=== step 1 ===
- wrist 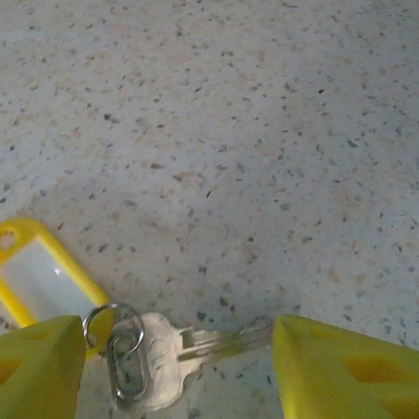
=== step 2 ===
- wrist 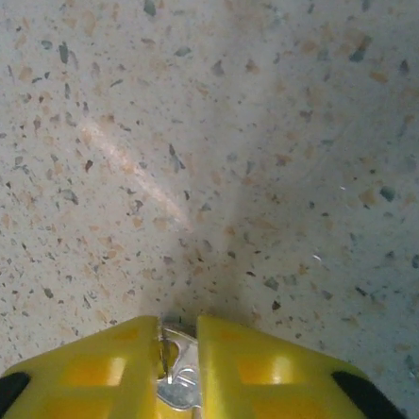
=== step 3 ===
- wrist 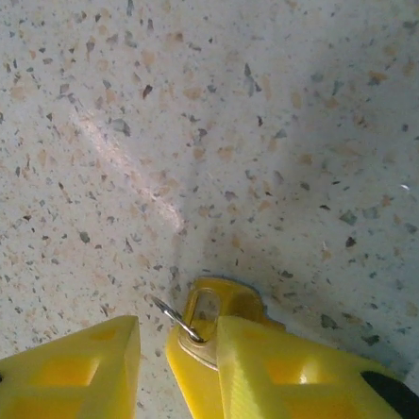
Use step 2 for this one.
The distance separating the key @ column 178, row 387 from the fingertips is one inch.
